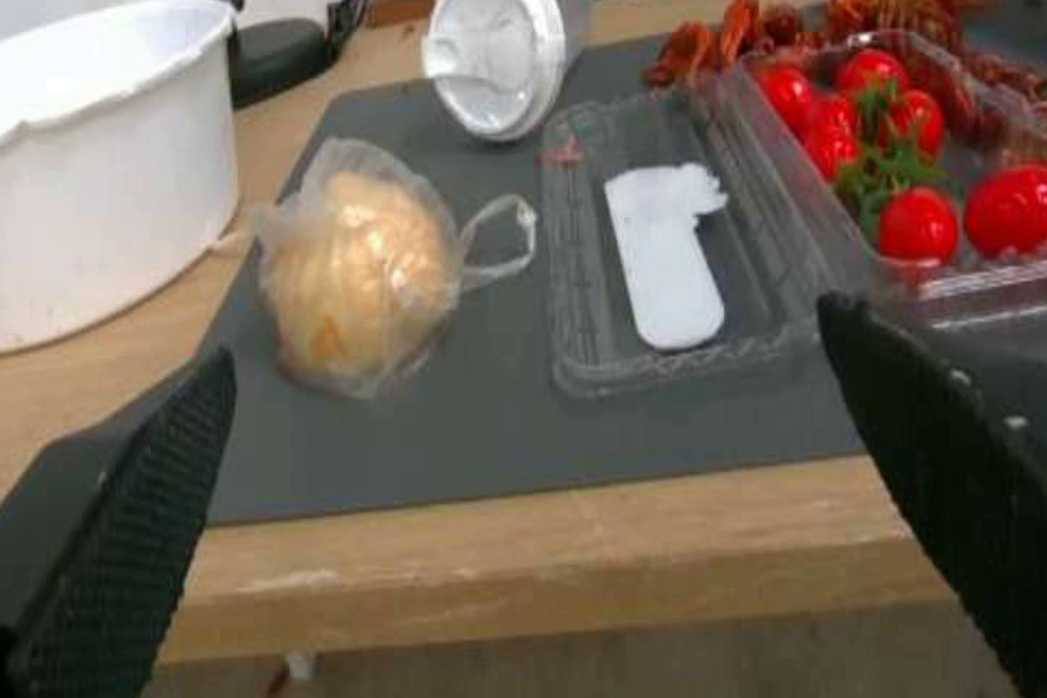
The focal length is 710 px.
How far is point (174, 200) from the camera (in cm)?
39.2
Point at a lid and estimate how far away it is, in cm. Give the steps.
Position in the image: (494, 41)
Edges: (430, 23), (563, 63)
Size in pixels = √((563 − 430)² + (63 − 23)²) = 139 px
Actual size ≈ 8.7 cm
Distance = focal length × actual size ÷ size in pixels = 710 × 8.7 ÷ 139 = 44.4 cm
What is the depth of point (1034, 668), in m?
0.076
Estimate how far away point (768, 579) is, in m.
0.209
